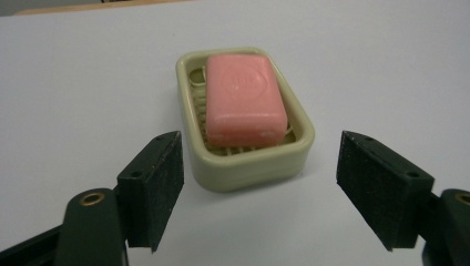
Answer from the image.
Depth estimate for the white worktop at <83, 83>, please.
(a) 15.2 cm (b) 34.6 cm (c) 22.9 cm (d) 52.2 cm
(c) 22.9 cm
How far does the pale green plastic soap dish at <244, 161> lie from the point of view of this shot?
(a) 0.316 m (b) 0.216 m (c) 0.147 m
(c) 0.147 m
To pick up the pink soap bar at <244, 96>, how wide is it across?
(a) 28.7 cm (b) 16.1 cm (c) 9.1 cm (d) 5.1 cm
(d) 5.1 cm
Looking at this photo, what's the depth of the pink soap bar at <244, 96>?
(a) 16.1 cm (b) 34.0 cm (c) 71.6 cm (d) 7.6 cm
(a) 16.1 cm
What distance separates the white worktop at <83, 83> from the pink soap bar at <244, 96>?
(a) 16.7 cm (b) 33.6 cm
(a) 16.7 cm
